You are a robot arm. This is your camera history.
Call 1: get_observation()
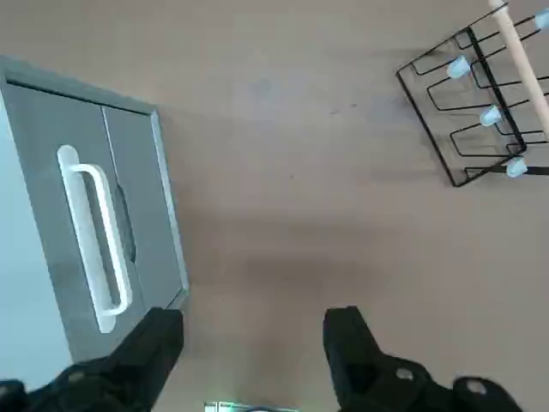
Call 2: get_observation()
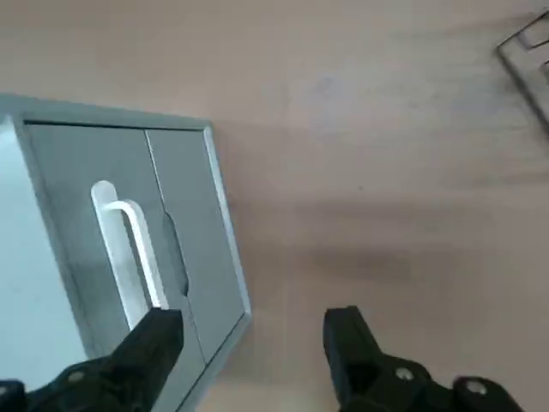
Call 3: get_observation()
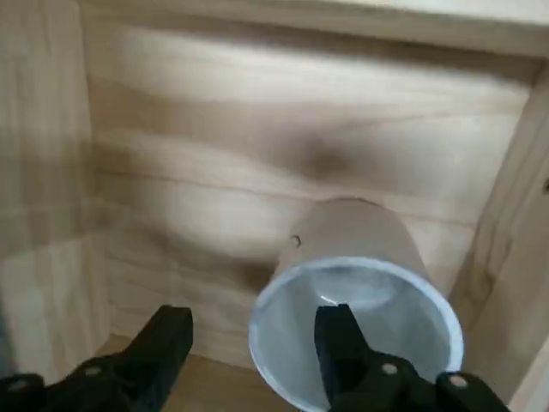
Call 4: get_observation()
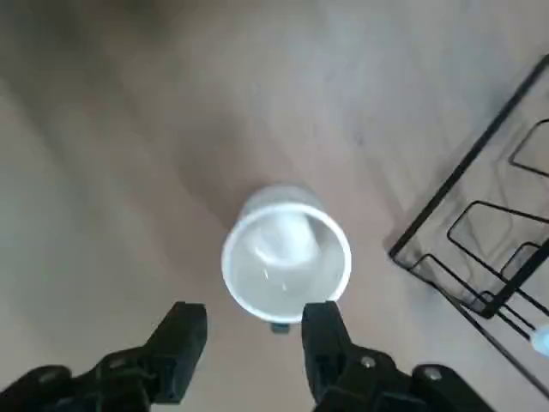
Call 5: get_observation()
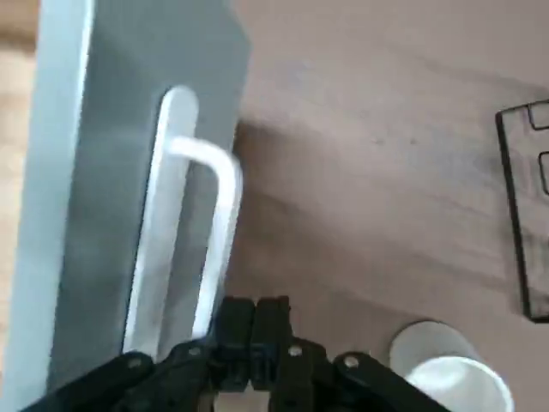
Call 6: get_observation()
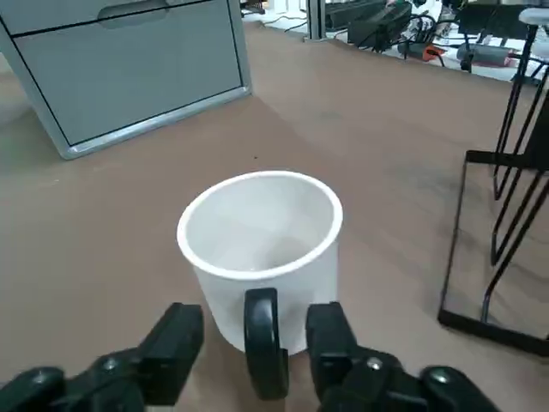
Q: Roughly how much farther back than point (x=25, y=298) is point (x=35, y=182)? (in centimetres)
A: 16.9 cm
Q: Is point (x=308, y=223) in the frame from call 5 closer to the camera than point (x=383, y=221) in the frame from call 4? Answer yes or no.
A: no
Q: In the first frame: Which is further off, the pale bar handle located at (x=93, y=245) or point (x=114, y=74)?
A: point (x=114, y=74)
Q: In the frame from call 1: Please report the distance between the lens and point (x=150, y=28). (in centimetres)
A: 54.8 cm
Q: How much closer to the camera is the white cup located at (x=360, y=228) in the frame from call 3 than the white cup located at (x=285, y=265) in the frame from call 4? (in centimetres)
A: 15.7 cm
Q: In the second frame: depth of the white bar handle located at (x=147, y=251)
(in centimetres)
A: 30.4 cm
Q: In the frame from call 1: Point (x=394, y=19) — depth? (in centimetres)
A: 53.5 cm
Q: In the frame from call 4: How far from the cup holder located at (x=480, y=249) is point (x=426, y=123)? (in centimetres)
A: 14.2 cm
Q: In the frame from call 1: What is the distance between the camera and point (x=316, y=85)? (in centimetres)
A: 55.7 cm
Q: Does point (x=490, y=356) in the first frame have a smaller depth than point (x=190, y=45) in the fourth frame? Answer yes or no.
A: no
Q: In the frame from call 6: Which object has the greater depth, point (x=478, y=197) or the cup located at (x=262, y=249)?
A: point (x=478, y=197)
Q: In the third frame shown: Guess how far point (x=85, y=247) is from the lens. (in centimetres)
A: 25.0 cm
